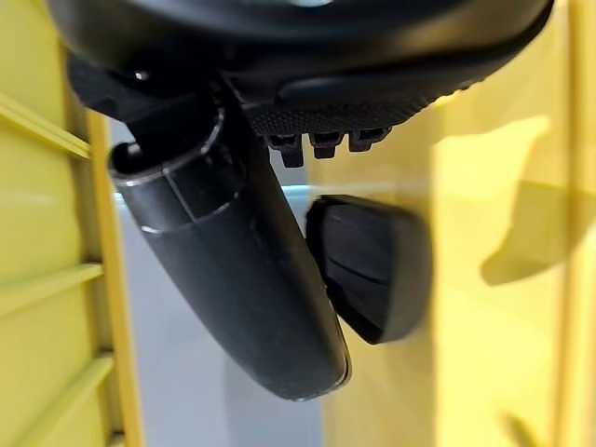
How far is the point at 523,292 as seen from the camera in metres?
0.163

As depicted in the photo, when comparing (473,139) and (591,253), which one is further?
(473,139)

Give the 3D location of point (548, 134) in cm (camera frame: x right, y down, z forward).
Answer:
(13.1, -5.1, 14.5)

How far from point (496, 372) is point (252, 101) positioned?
0.220 meters

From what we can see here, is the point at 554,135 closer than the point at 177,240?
No

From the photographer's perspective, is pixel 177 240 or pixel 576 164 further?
pixel 576 164

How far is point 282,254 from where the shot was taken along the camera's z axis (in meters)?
0.062

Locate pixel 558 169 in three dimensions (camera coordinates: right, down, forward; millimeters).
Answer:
(133, -33, 143)

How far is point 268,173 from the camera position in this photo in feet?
0.201

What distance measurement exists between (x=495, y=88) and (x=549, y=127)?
4.2cm

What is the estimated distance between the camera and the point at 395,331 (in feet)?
0.821

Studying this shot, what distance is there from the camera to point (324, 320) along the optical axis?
0.254 feet

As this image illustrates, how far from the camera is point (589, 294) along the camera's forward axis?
0.444 ft

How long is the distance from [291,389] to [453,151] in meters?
0.195

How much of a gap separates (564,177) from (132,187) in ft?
0.617

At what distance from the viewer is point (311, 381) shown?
0.274ft

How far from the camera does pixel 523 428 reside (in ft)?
0.548

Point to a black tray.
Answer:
[373, 266]
